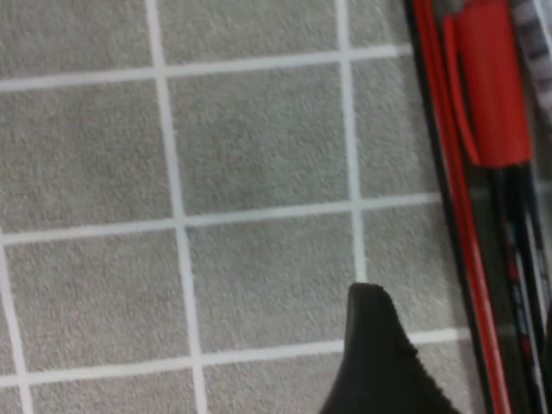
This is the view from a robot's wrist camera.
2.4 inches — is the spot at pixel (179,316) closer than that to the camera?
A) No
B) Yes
A
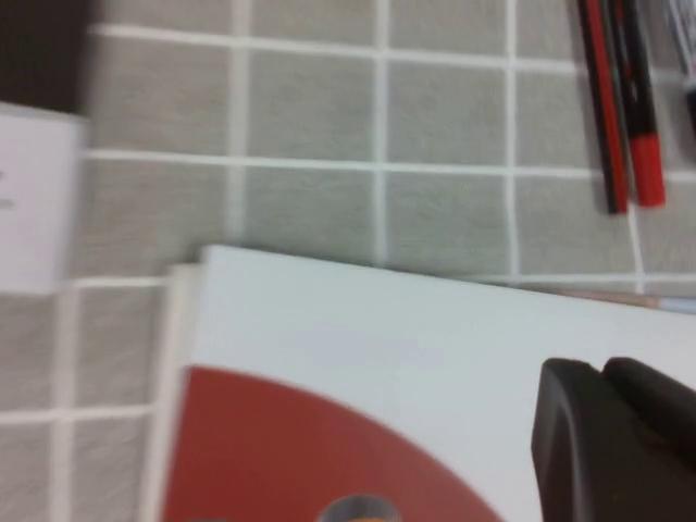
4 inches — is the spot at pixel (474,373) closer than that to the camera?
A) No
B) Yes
A
